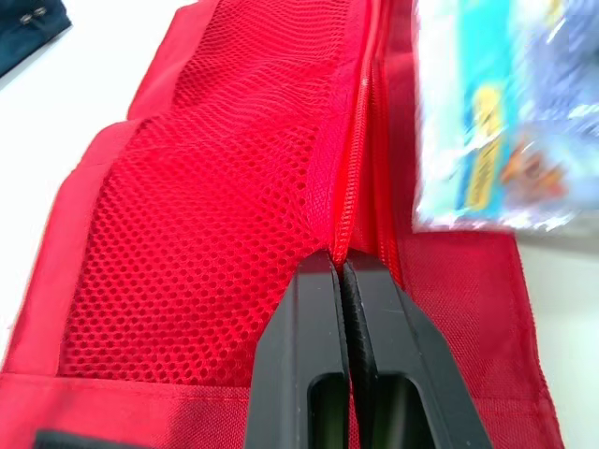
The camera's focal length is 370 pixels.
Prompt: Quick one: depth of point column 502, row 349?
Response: 10.4 centimetres

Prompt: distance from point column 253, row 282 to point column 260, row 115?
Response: 7.5 centimetres

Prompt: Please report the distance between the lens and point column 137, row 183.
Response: 16.3 centimetres

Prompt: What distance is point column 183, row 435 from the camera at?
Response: 10.9 centimetres

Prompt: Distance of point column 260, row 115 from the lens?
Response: 15.5 centimetres

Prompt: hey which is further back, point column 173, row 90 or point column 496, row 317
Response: point column 173, row 90

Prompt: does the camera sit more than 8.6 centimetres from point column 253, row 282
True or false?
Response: true

